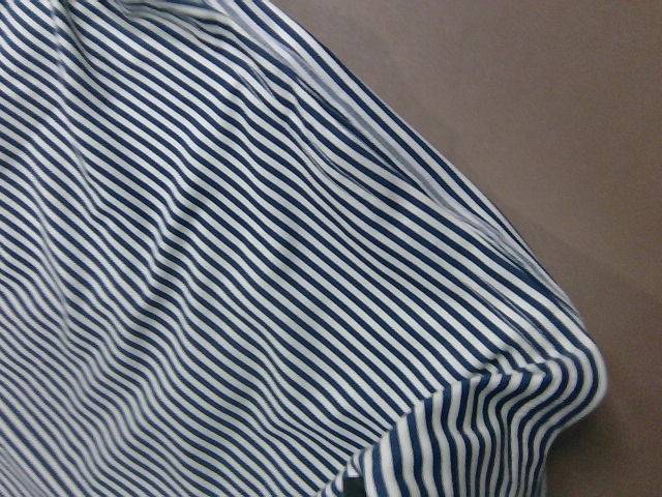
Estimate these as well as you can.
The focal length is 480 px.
What's the distance from my viewpoint to the spot at [535, 421]? 210 mm
Compute the depth of the spot at [438, 118] in camera coordinates. 220 mm
Estimate how far from the lens the spot at [501, 147] is. 216 mm
depth of the spot at [463, 136] 219 mm
If I'm looking through this camera, how far away is the spot at [518, 110]? 213 mm
Range to the spot at [645, 110]? 204 mm
Tell me the distance from the viewpoint to the spot at [95, 274]. 285 mm
How much is the distance from the spot at [518, 110] to the spot at [95, 274]? 248 mm
